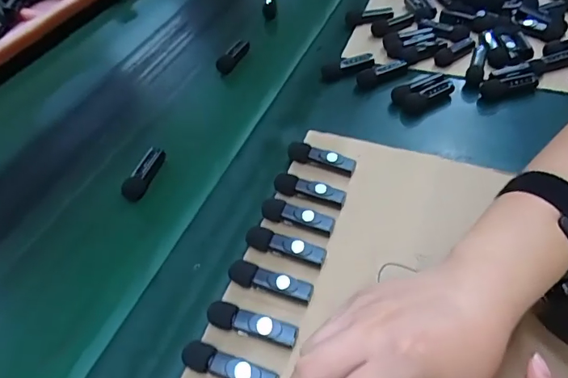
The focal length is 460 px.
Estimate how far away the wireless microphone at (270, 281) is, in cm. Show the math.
Edge pixels: (229, 268), (311, 296)
Actual span parallel to the image plane ≈ 6.6 cm
Apparent span = √((311 − 229)² + (296 − 268)²) = 87 px
Distance from the camera = focal length × actual span / apparent span = 460 × 6.6 / 87 = 34.9 cm
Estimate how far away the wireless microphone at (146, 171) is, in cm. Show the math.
Edge pixels: (161, 149), (126, 199)
Actual span parallel to the image plane ≈ 6.1 cm
Apparent span = √((161 − 126)² + (199 − 149)²) = 61 px
Distance from the camera = focal length × actual span / apparent span = 460 × 6.1 / 61 = 46.0 cm
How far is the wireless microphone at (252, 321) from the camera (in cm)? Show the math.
Edge pixels: (207, 309), (296, 339)
Actual span parallel to the image plane ≈ 6.6 cm
Apparent span = √((296 − 207)² + (339 − 309)²) = 94 px
Distance from the camera = focal length × actual span / apparent span = 460 × 6.6 / 94 = 32.3 cm
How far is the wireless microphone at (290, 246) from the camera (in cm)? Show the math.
Edge pixels: (246, 234), (324, 260)
Actual span parallel to the image plane ≈ 6.6 cm
Apparent span = √((324 − 246)² + (260 − 234)²) = 82 px
Distance from the camera = focal length × actual span / apparent span = 460 × 6.6 / 82 = 37.0 cm
